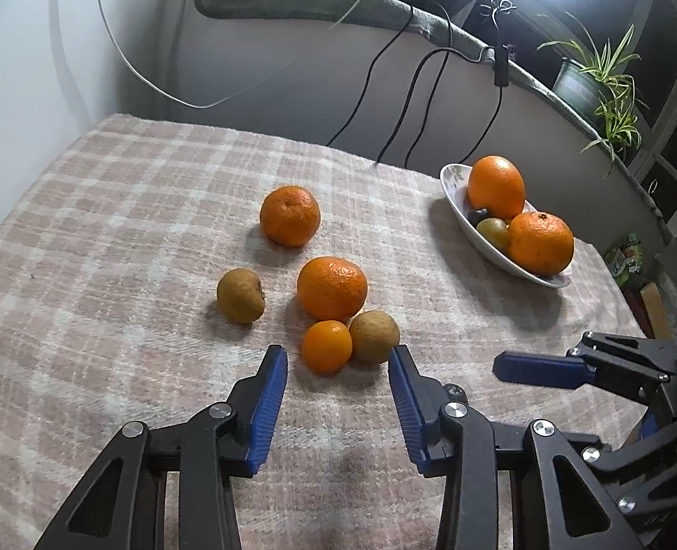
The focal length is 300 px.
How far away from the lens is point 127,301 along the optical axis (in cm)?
13.0

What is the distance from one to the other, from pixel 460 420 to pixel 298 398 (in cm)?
8.0

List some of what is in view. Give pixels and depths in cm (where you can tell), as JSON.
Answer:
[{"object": "brown fruit", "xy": [374, 336], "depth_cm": 14.4}, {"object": "potted plant", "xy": [599, 81]}, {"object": "big mandarin", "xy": [332, 287], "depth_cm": 15.0}, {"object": "beige checked cloth", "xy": [123, 243], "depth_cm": 15.1}]

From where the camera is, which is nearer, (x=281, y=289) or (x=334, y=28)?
(x=281, y=289)

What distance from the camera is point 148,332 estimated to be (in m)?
0.125

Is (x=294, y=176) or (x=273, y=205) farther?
(x=294, y=176)

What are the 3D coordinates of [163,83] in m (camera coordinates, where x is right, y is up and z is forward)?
(-0.260, 0.284, 0.327)

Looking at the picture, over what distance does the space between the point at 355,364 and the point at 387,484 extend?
0.065m

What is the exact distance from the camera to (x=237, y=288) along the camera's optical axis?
138 millimetres

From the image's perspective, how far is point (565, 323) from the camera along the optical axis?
243mm

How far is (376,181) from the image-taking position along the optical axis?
0.285 metres

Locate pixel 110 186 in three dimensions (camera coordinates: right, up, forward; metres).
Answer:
(-0.172, 0.067, 0.174)

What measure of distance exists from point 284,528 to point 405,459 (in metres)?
0.065

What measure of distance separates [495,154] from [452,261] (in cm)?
34.4

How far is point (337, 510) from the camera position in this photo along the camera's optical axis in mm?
100

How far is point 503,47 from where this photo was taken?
0.986ft

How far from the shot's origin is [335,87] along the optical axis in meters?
0.367

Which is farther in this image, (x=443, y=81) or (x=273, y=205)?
(x=443, y=81)
